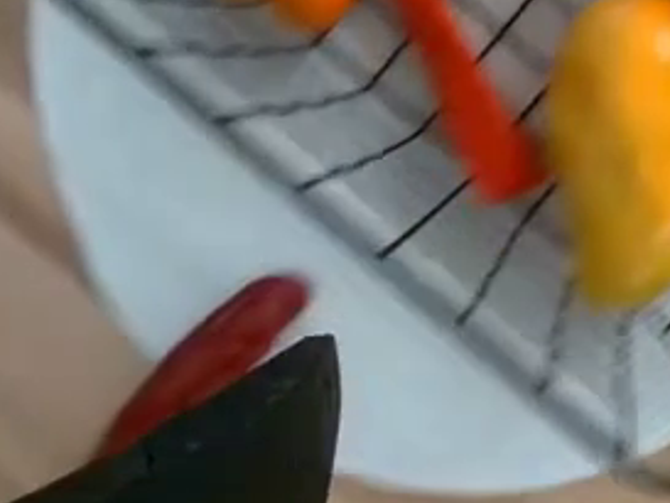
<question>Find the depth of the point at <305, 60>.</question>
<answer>13.7 in</answer>
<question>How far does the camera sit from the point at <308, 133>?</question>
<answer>13.9 in</answer>
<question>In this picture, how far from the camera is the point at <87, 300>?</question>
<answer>15.0 in</answer>
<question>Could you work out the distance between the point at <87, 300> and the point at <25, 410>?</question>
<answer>2.3 in</answer>
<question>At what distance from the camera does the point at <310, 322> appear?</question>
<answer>14.1 in</answer>
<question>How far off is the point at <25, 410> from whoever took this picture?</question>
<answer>15.3 in</answer>
